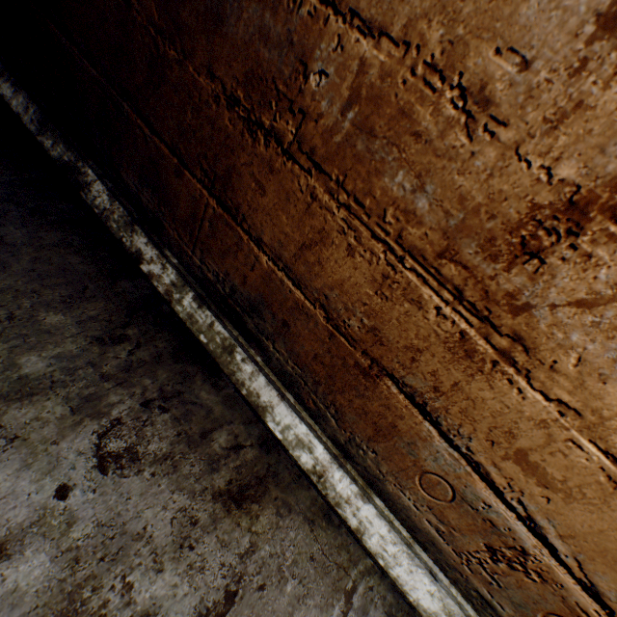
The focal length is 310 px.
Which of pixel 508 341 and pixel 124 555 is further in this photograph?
pixel 124 555

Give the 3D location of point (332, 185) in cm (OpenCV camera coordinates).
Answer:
(7, -34, 85)

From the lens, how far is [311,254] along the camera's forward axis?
98 cm

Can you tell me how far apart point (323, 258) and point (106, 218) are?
129 cm

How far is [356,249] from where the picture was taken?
878 mm

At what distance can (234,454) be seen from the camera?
4.01ft

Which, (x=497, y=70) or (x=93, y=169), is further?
(x=93, y=169)

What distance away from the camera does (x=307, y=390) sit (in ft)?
4.05

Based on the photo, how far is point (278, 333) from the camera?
1.21 meters

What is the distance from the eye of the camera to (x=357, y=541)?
1.23 m

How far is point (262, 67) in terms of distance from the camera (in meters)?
0.85

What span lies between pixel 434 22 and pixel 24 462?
5.07ft

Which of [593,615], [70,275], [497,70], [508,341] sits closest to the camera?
[497,70]

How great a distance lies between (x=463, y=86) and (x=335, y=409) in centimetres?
102

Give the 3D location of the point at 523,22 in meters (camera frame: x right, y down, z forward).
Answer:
(0.37, -0.49, 0.53)

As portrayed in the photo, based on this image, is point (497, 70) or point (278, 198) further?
point (278, 198)

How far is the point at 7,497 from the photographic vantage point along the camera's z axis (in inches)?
34.5

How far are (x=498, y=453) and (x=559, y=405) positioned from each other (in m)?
0.22

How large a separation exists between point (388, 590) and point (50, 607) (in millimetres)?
1090

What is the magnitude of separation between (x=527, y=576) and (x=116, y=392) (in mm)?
1485

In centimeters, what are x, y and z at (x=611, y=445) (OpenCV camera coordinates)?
(66, 30, 67)

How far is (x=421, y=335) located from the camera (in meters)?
0.85

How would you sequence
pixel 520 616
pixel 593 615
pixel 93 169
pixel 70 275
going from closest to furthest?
pixel 593 615 → pixel 520 616 → pixel 70 275 → pixel 93 169
